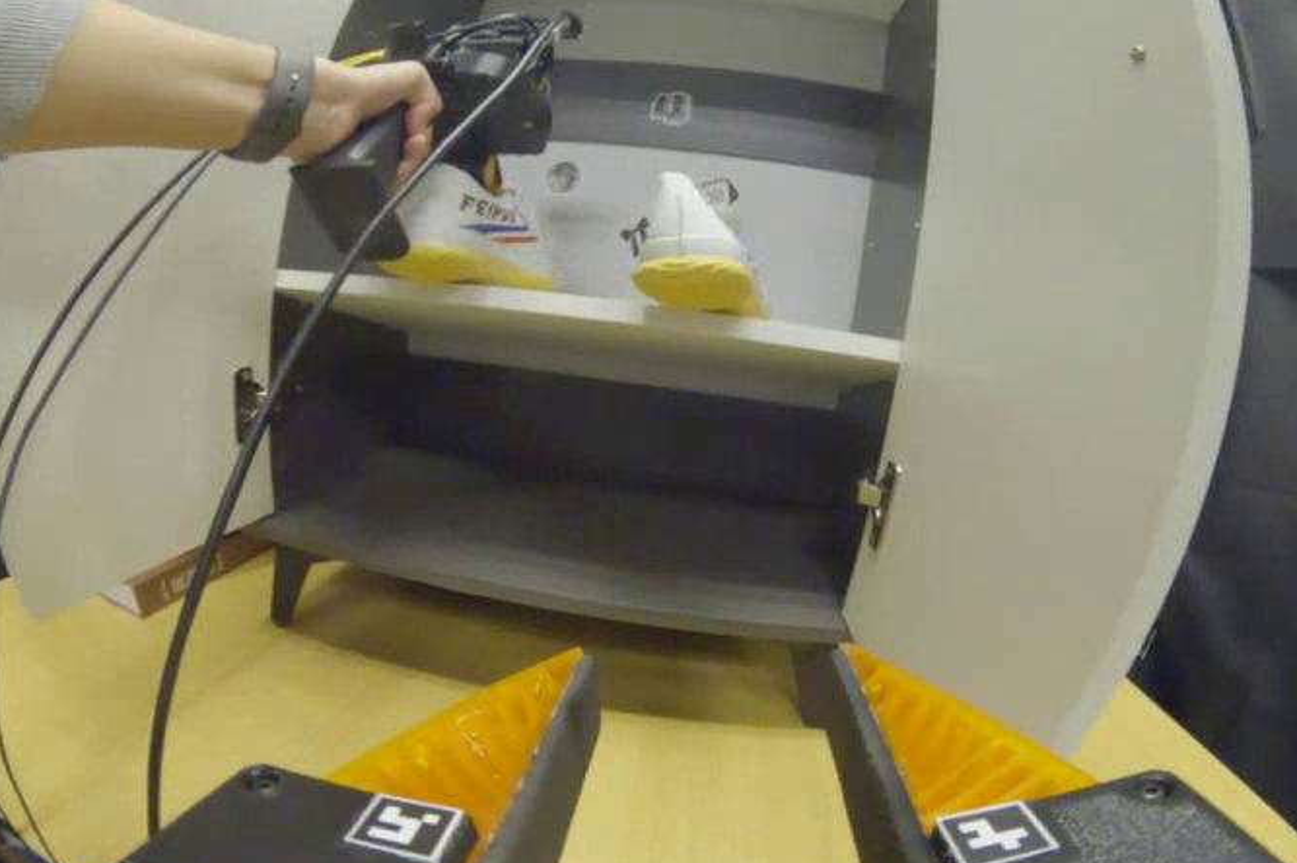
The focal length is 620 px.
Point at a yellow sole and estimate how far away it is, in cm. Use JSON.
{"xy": [702, 284], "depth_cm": 33.4}
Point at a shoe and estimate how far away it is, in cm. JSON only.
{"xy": [469, 226], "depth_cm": 34.1}
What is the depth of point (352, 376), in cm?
51.5
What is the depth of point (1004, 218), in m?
0.242
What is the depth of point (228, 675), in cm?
32.9
